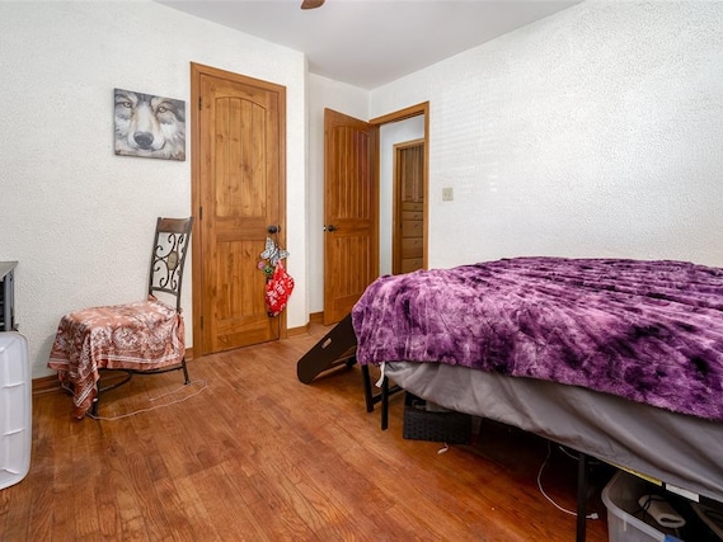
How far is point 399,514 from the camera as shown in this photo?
1.38 meters

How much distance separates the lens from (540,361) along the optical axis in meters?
1.23

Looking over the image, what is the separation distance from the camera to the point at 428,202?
3.82 meters

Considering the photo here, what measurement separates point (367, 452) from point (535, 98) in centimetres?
272

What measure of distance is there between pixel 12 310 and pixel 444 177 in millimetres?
3158

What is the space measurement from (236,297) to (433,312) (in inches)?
82.6

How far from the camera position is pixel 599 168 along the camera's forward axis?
2.66 meters

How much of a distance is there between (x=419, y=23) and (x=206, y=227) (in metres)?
2.19

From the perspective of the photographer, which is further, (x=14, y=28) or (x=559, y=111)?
(x=559, y=111)

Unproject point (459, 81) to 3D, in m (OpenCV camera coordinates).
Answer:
(0.85, -1.65, 3.47)

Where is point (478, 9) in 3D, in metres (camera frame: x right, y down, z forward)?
(0.81, -1.82, 2.77)

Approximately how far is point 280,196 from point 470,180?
164 cm

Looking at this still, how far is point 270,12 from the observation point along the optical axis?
2.80 metres

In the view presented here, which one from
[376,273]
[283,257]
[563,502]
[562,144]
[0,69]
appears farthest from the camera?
[376,273]

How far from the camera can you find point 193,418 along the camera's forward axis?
6.91 ft

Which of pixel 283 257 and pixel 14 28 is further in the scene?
pixel 283 257

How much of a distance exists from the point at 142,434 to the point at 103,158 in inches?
68.2

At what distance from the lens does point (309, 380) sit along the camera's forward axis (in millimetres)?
2504

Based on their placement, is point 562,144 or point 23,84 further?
point 562,144

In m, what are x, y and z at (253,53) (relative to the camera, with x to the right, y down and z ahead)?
(-0.85, -1.72, 3.19)

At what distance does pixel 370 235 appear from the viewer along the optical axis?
14.4 feet

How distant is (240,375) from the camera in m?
2.71

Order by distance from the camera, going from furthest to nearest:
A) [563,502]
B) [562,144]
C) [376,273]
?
1. [376,273]
2. [562,144]
3. [563,502]
